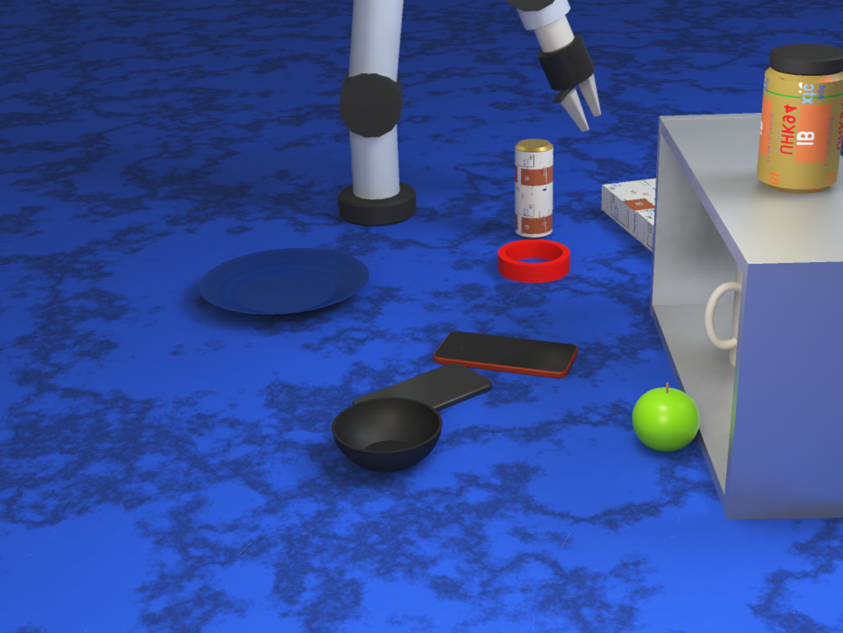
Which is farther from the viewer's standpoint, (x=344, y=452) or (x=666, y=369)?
(x=666, y=369)

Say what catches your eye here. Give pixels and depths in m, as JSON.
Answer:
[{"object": "jar", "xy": [802, 119], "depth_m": 1.060}, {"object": "bowl", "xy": [387, 433], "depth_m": 1.188}]

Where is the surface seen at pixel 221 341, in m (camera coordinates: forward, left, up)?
(1.416, 0.238, -0.030)

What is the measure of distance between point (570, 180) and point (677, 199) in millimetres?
554

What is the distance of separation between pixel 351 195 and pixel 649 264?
0.468 meters

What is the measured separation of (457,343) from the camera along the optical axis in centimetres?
136.9

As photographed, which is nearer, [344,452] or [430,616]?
[430,616]

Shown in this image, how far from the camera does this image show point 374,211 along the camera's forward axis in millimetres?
1742

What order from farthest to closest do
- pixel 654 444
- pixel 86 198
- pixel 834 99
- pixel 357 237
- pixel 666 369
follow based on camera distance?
1. pixel 86 198
2. pixel 357 237
3. pixel 666 369
4. pixel 654 444
5. pixel 834 99

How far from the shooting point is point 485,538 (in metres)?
1.034

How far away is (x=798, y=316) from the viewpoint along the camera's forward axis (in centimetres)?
96.3

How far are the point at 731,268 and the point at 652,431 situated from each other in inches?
14.17

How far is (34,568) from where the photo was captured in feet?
3.344

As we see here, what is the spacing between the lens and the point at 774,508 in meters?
1.040

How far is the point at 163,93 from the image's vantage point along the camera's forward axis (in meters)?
2.553

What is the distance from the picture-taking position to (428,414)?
1.172 metres

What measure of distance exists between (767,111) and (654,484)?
0.357 m

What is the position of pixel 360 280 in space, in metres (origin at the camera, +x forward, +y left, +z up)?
(1.522, 0.079, 0.046)
